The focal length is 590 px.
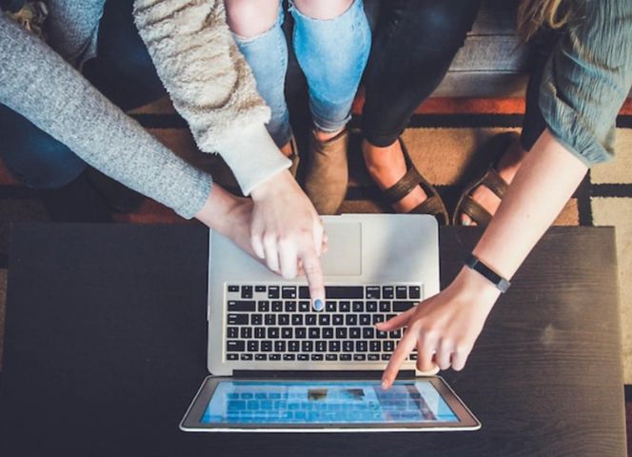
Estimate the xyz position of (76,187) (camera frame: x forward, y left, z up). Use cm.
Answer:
(119, 48, 8)

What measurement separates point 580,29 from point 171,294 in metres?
0.60

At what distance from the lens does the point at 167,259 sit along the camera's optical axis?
76 cm

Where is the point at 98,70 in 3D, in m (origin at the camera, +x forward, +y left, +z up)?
(0.95, 0.35, 0.25)

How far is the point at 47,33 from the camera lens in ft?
2.80

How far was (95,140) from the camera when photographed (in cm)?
69

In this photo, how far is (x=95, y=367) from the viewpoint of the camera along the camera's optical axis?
75 cm

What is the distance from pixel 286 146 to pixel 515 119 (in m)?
0.53

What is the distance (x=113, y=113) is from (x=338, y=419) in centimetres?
44

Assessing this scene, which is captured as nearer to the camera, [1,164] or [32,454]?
[32,454]

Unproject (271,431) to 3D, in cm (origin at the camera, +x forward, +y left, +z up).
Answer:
(69, 5, -24)

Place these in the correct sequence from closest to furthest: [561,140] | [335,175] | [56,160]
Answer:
[561,140]
[56,160]
[335,175]

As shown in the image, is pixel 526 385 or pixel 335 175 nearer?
pixel 526 385

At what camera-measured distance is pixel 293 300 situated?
0.75 m

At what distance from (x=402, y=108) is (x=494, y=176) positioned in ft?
1.09

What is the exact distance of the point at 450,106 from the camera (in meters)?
1.29

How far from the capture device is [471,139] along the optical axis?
1283mm

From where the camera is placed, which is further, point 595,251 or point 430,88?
point 430,88

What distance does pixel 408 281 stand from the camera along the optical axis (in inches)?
29.5

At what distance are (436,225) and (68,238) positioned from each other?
48 centimetres

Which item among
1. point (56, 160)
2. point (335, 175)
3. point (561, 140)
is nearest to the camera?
point (561, 140)

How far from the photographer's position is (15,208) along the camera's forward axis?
4.23 feet

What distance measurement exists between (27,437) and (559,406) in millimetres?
666
